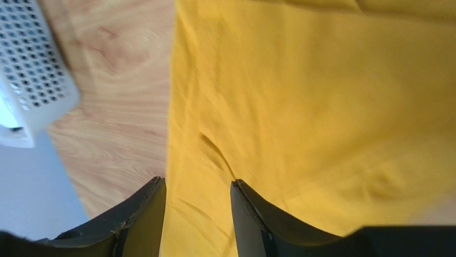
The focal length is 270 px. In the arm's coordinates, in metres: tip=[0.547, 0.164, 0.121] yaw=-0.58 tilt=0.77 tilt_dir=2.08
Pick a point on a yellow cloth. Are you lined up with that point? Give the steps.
Yellow cloth: pixel (319, 109)
Going straight down, the gripper lands at: (281, 120)
Offset right in the picture ≈ 0.027 m
Offset up in the picture ≈ 0.017 m
Picture right, in the arm's axes = (cos(yaw), sin(yaw)) = (cos(-0.58), sin(-0.58)) = (0.836, -0.548)
Picture up, in the arm's axes = (-sin(yaw), cos(yaw)) = (0.548, 0.836)
Move = offset right × picture right + offset up × picture up = 0.027 × (0.836, -0.548) + 0.017 × (0.548, 0.836) = (0.032, -0.001) m
New position = tip + move = (0.547, 0.164) + (0.032, -0.001) = (0.579, 0.163) m
Distance to move = √(0.032² + (-0.001)²) = 0.032 m
Lined up (within 0.02 m)? 0.032 ≥ 0.02, so no
